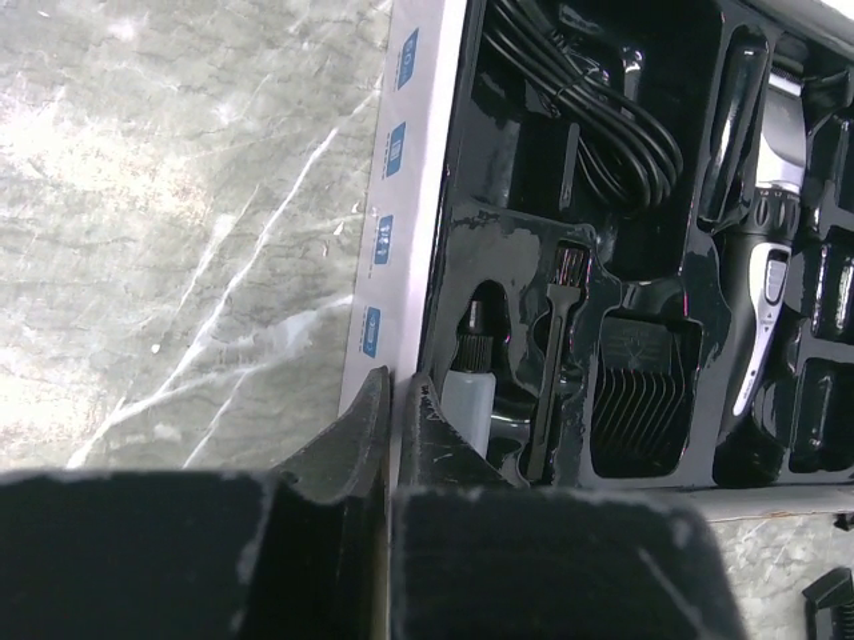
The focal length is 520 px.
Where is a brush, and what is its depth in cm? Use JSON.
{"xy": [565, 292], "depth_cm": 17.2}
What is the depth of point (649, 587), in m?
0.03
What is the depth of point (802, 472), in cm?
24.1
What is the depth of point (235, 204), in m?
0.18
